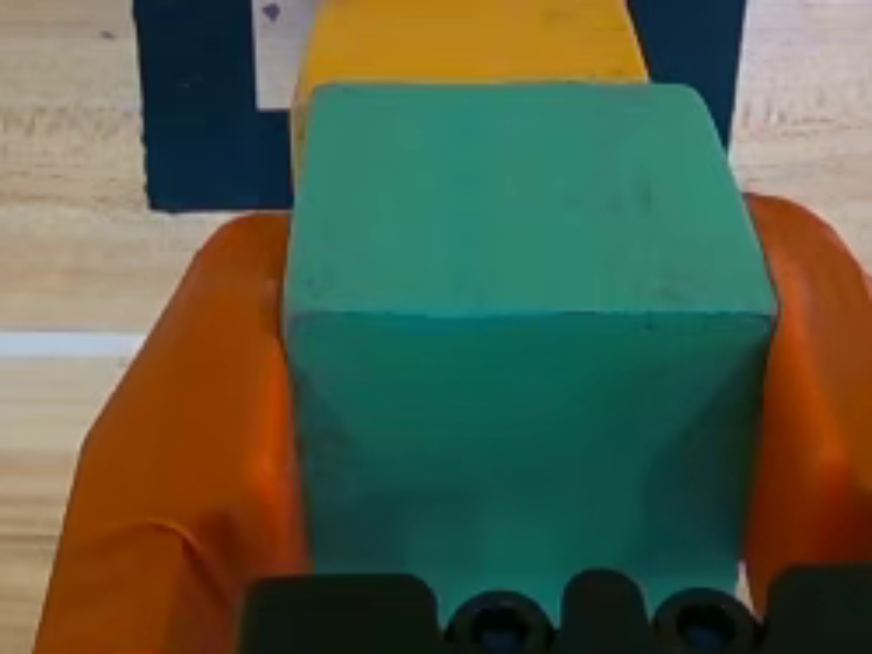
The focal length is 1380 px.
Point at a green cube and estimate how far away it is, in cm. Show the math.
Pixel: (534, 306)
Endpoints: (288, 349), (765, 349)
Span in the image = 765 - 288 = 477 px
True span ≈ 4.0 cm
Distance = focal length * true span / span in the image = 1380 * 4.0 / 477 = 11.6 cm
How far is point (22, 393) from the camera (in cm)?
26.8
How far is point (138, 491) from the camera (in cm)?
10.0
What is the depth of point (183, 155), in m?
0.243
